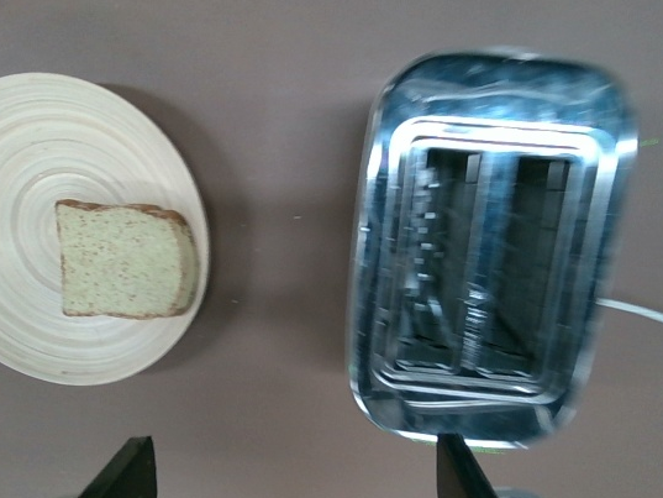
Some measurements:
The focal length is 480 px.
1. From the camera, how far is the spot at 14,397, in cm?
approximately 53.9 cm
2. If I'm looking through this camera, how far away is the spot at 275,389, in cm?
approximately 51.2 cm
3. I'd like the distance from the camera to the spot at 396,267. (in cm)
approximately 29.9 cm
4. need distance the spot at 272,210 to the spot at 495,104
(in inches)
approximately 10.1 in
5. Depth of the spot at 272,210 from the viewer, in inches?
approximately 18.8 in
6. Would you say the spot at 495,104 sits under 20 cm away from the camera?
no
